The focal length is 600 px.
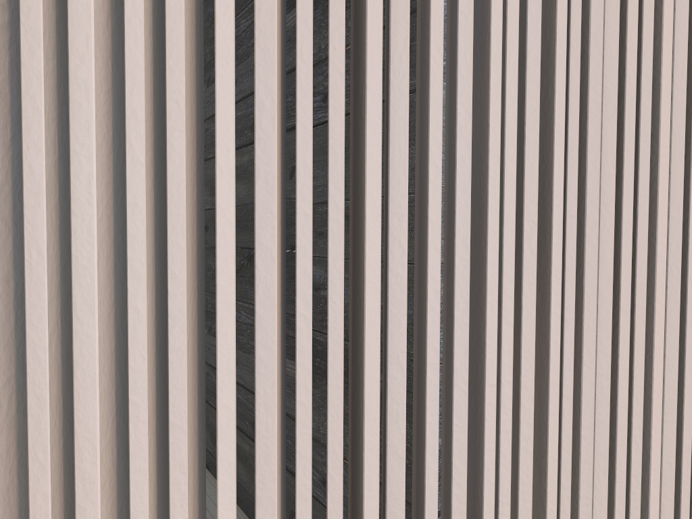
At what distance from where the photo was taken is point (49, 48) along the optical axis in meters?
0.36

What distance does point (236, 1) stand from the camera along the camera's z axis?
6.89ft

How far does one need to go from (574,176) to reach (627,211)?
88mm

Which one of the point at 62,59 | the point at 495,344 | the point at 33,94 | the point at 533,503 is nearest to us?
the point at 33,94

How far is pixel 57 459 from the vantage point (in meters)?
0.37

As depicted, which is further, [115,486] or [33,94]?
[115,486]

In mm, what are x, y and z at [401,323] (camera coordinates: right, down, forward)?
(45, 52, 487)

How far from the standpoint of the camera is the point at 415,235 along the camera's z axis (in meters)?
0.55

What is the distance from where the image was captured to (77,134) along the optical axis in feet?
1.20

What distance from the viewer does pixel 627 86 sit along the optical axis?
618 millimetres

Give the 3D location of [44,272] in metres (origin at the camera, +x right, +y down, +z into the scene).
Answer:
(-0.18, 0.01, 0.36)

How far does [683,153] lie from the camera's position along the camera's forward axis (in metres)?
0.66

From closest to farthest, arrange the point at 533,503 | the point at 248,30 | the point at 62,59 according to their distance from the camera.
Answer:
the point at 62,59, the point at 533,503, the point at 248,30

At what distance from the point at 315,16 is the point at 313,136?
1.01ft

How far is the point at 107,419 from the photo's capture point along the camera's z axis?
0.39m

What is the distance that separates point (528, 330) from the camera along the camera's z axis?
1.85ft

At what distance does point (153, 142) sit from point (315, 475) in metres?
1.39

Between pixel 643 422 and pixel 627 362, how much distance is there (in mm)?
93

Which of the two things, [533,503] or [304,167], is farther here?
[533,503]

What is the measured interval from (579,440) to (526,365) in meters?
0.12

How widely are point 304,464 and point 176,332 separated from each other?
0.47ft

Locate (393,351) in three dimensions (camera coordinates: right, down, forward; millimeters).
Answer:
(39, 75, 489)

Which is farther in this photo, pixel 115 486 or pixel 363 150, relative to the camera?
pixel 363 150
